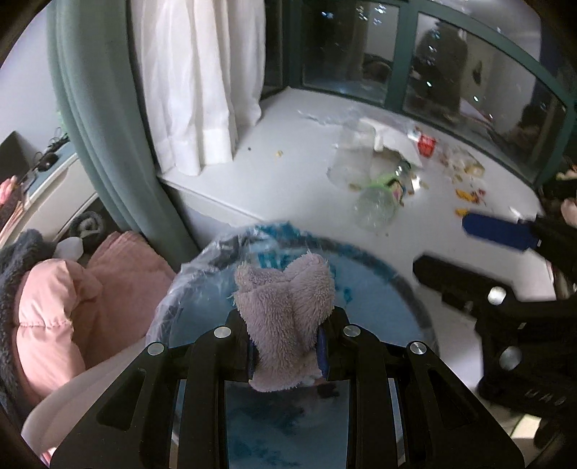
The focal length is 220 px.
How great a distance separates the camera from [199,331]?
0.19 m

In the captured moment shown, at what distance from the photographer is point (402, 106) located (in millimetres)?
730

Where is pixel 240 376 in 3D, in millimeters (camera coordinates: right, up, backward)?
(-16, -48, -63)

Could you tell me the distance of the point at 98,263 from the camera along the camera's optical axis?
0.29 meters

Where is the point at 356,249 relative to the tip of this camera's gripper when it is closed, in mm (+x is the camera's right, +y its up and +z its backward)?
(66, 21, -74)

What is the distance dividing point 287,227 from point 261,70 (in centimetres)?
53.9

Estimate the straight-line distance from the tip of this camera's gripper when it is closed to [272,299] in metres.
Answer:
0.05

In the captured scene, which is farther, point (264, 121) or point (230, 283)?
point (264, 121)

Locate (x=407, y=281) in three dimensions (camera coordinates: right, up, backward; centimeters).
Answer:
(11.3, -4.4, -18.3)

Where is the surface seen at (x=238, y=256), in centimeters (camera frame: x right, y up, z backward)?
(-4.7, -2.1, -21.2)

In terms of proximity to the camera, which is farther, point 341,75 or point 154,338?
point 341,75

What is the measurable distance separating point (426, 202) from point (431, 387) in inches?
18.24

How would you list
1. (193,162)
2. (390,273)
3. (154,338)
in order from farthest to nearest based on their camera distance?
(193,162)
(390,273)
(154,338)

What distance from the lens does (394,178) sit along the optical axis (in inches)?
13.78

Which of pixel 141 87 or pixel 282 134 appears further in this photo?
pixel 282 134

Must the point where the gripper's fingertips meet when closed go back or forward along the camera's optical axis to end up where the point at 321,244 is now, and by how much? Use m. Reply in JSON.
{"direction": "forward", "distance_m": 0.081}

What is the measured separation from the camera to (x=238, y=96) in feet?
1.65

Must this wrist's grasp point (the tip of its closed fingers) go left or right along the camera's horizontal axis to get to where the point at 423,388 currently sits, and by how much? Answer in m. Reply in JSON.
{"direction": "right", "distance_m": 0.041}

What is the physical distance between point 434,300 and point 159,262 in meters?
0.54

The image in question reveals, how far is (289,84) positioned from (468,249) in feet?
3.31

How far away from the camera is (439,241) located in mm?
343

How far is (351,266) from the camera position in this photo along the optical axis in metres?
0.21

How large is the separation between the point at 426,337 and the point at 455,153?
1.976 ft

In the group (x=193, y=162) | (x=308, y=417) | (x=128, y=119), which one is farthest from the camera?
(x=193, y=162)

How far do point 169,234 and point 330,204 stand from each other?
407mm

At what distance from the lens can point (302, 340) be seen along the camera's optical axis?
0.08 m

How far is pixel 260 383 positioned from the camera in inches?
3.02
